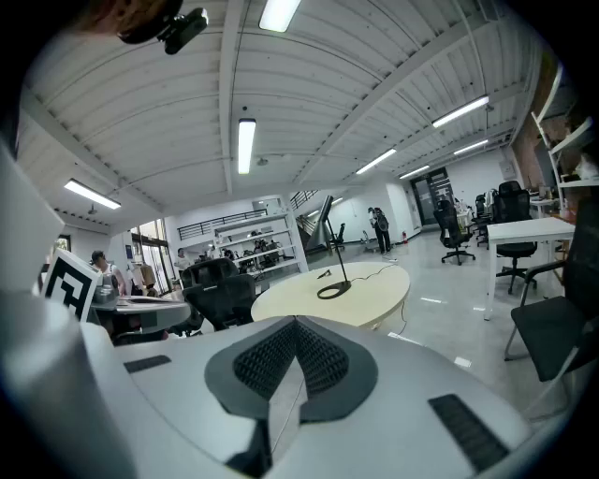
[request] At what distance from the camera does the spot at 284,184 appear?
1. 1.53 metres
2. 2.54 metres
3. 4.21 metres
[reply] 3
[request] The spot at 207,199 is how far from the spot at 383,130?
1. 4.68 metres
2. 10.17 metres
3. 22.10 metres
[reply] 1
[request] Check the photo: how much farther is the spot at 255,135 than the spot at 231,269?
1. 0.62 metres
2. 1.02 metres
3. 0.38 metres
[reply] 2
[request] Is the spot at 383,130 located more distant from the camera compared to the spot at 207,199?
1. No
2. Yes
[reply] 1
[request] I'm trying to tell which is farther from the camera, the spot at 264,302 or the spot at 217,252.
1. the spot at 217,252
2. the spot at 264,302
[reply] 1
[request] Please determine how far apart the spot at 231,269 and the spot at 284,184 are.
1. 1.36 metres
2. 3.88 metres
3. 2.30 metres
4. 0.81 metres
[reply] 2
[request] Estimate, in the real 3D scene, the distance from the spot at 255,135 to the spot at 264,302.
1. 0.64 metres
2. 2.50 metres
3. 1.26 metres
4. 0.32 metres
[reply] 2
